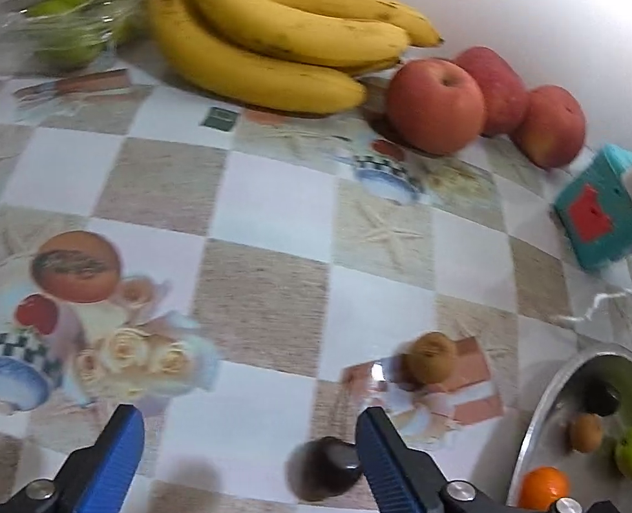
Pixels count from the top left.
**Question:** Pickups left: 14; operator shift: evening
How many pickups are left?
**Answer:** 14 pickups

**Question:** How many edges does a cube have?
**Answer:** A cube has twelve edges.

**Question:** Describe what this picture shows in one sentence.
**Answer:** A two-fingered gripper is over a table with a checked, printed cloth, with various fruits and a metal bowl around it.

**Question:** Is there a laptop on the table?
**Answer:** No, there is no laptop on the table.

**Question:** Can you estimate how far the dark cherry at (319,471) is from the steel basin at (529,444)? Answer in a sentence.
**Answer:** Measured point to point, the steel basin at (529,444) and the dark cherry at (319,471) are 11.0cm apart.

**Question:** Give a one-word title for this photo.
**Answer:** Fruit

